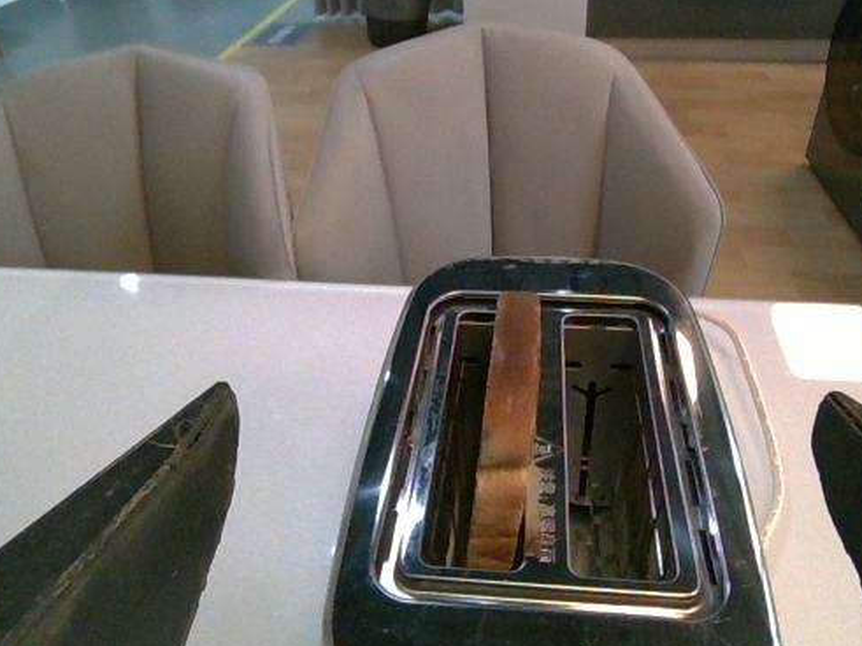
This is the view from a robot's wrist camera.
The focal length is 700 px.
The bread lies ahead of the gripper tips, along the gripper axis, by four inches.
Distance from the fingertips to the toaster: six inches.
